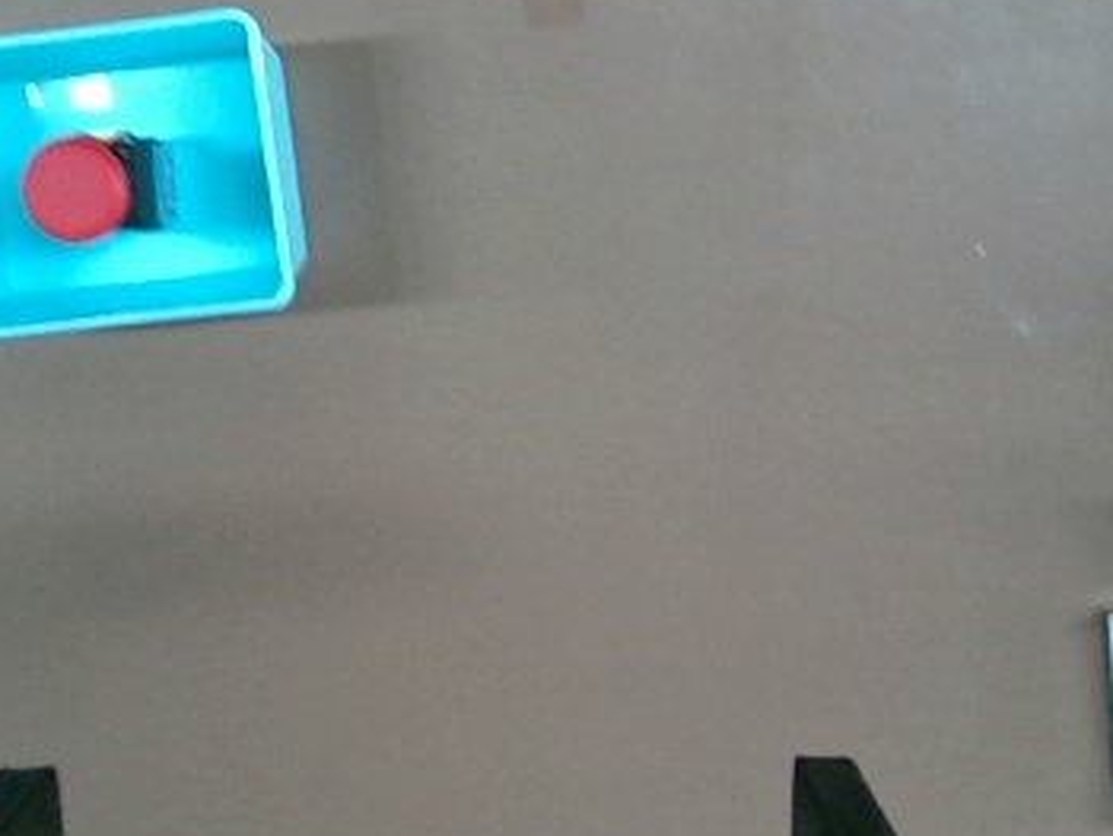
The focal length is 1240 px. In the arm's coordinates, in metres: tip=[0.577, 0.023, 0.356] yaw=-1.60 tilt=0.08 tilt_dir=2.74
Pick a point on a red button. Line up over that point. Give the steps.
Red button: pixel (74, 182)
Where the gripper would land: (513, 331)
Gap right in the image ≈ -0.155 m
Gap up in the image ≈ 0.070 m
Image right, in the arm's axes = (cos(yaw), sin(yaw)) = (cos(-1.60), sin(-1.60)) = (-0.029, -1.000)
Image up, in the arm's axes = (-sin(yaw), cos(yaw)) = (1.000, -0.029)
Move = gap right · image right + gap up · image up = -0.155 · (-0.029, -1.000) + 0.070 · (1.000, -0.029) = (0.074, 0.153) m
Goal = tip + move = (0.577, 0.023) + (0.074, 0.153) = (0.651, 0.176) m
Distance to move = √(0.074² + 0.153²) = 0.170 m
Already lined up (within 0.02 m)? 0.170 ≥ 0.02, so no
